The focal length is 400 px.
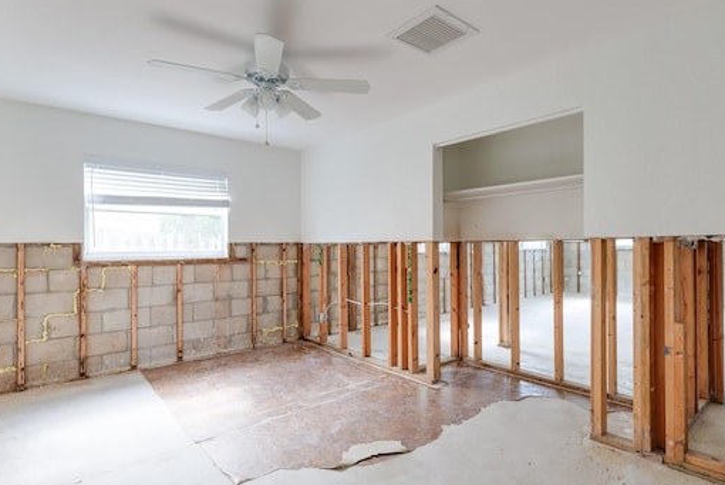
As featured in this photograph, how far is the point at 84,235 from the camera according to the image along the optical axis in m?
4.40

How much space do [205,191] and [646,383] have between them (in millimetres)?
4857

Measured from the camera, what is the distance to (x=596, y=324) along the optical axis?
2.89 m

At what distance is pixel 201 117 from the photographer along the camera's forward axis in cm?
446

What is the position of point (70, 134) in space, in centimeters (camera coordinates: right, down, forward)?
(-305, -113, 430)

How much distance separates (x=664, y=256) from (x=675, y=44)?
1337 mm

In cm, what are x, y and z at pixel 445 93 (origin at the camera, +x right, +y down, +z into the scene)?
(77, -137, 374)

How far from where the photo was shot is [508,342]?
5.52 metres

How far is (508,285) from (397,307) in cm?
131

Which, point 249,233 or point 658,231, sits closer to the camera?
point 658,231

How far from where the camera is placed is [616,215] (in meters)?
2.80

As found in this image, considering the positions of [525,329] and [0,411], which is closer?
[0,411]

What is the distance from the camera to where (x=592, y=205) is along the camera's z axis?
2.91 metres

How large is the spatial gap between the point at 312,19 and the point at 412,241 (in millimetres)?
2371

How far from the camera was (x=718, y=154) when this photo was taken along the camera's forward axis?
239cm

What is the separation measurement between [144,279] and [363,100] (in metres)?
3.21

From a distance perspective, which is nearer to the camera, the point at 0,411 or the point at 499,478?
the point at 499,478

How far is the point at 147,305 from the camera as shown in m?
4.75

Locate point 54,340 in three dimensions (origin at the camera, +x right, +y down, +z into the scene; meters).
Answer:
(-3.19, 1.02, 4.22)

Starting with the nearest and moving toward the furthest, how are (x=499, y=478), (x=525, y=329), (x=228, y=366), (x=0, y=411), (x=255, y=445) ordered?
(x=499, y=478) < (x=255, y=445) < (x=0, y=411) < (x=228, y=366) < (x=525, y=329)

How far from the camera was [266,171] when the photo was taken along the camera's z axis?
5679mm

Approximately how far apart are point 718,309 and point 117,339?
19.4ft

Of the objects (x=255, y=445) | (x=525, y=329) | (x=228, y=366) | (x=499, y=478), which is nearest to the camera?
(x=499, y=478)
